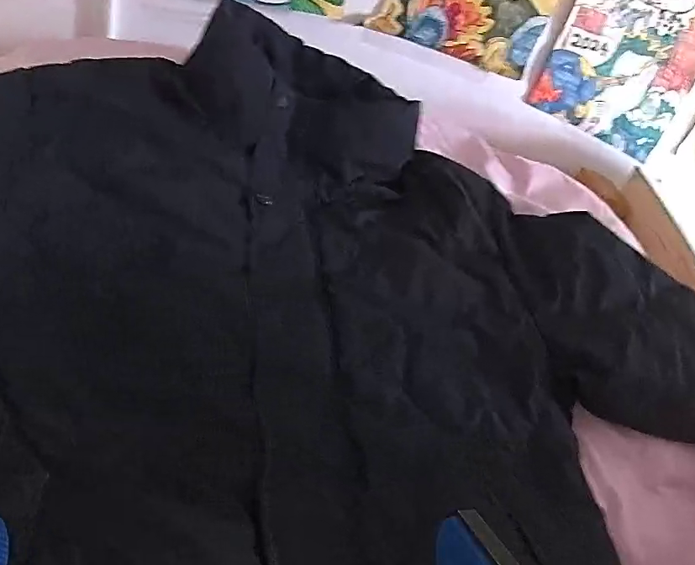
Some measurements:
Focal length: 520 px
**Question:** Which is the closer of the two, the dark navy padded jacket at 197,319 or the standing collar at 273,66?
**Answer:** the dark navy padded jacket

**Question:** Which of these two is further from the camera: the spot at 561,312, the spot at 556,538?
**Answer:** the spot at 561,312

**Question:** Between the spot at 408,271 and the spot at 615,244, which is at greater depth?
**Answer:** the spot at 615,244

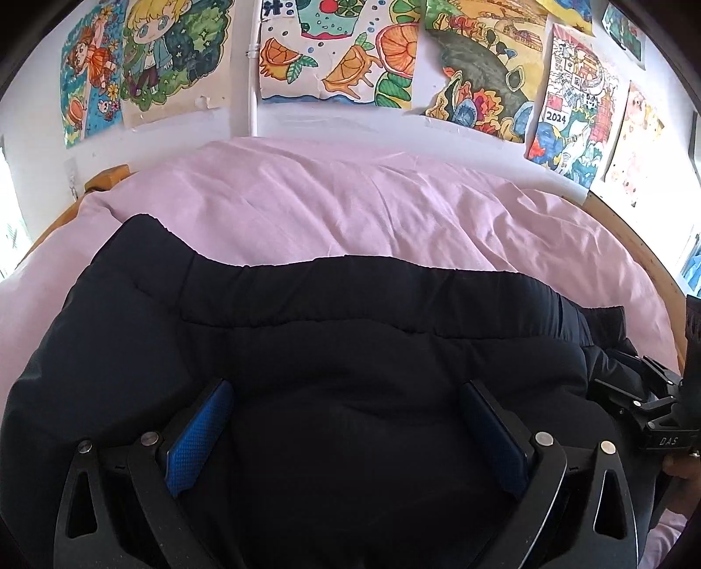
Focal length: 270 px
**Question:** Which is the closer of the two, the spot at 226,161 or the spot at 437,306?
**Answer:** the spot at 437,306

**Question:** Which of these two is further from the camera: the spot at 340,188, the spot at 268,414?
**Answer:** the spot at 340,188

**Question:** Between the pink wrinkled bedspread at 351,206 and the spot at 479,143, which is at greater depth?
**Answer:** the spot at 479,143

